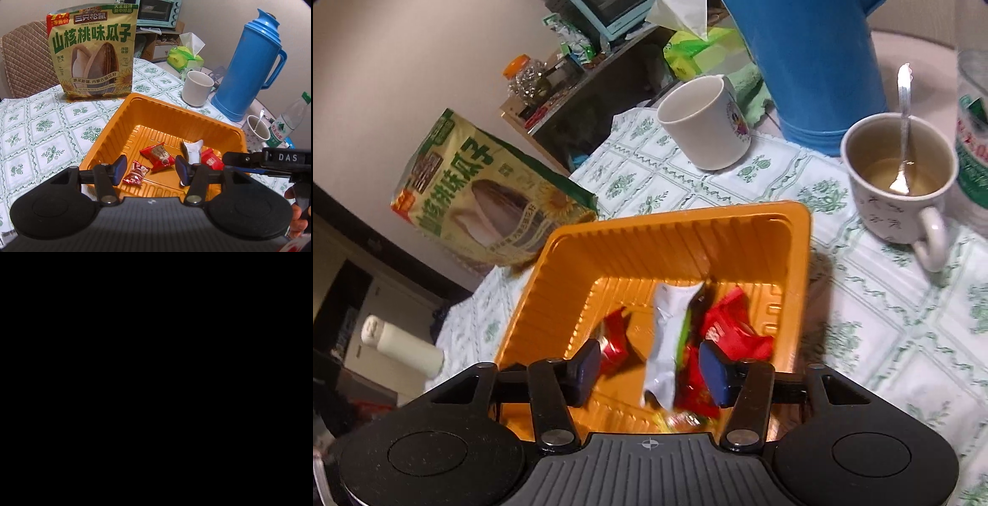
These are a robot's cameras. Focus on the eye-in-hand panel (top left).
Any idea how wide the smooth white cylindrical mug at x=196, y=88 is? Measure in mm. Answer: ~79 millimetres
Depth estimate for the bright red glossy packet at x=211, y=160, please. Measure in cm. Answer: ~26.9 centimetres
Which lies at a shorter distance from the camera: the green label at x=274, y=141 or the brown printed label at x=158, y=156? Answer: the brown printed label
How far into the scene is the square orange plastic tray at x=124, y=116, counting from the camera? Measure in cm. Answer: ~27.4 centimetres
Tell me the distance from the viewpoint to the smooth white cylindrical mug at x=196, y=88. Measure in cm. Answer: ~37.5 centimetres
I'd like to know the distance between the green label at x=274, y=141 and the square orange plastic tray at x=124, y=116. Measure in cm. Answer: ~40.2 centimetres
